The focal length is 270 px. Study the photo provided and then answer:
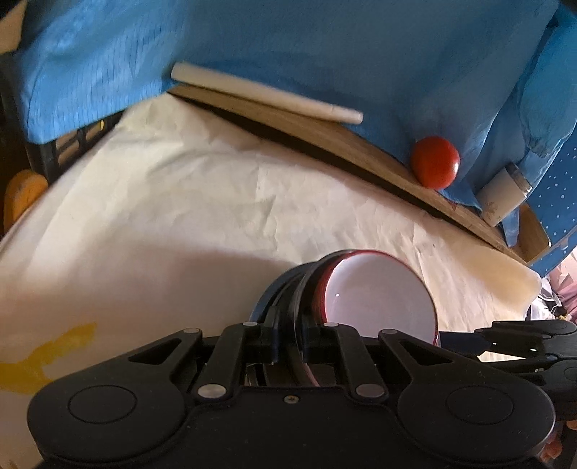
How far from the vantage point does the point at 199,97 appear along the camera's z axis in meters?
0.240

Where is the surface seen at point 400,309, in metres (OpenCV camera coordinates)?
(0.072, 0.040, 0.164)

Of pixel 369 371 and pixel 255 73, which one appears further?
pixel 255 73

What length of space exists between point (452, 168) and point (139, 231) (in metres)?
0.346

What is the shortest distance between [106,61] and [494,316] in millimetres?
585

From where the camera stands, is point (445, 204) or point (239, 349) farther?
point (445, 204)

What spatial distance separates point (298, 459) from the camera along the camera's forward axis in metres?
0.040

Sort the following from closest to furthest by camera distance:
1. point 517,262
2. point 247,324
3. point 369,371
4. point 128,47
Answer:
point 369,371 → point 247,324 → point 128,47 → point 517,262

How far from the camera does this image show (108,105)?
0.174 metres

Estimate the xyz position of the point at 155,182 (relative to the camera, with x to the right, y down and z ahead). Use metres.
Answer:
(-0.126, -0.061, 0.224)

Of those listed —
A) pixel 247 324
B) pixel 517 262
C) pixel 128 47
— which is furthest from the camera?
pixel 517 262

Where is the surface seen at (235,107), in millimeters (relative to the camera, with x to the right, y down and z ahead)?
(-59, -148, 253)

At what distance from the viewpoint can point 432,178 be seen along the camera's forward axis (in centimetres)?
29.9

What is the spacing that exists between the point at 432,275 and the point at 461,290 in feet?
0.220

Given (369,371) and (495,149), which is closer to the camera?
(369,371)

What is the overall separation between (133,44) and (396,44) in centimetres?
27.7

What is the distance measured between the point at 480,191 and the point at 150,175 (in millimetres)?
482

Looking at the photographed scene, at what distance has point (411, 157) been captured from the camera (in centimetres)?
31.0

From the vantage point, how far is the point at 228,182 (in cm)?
26.2

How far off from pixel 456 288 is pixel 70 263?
437 mm

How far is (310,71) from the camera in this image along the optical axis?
0.267 metres

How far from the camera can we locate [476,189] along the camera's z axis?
0.377 m

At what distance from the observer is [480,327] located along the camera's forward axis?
311 mm
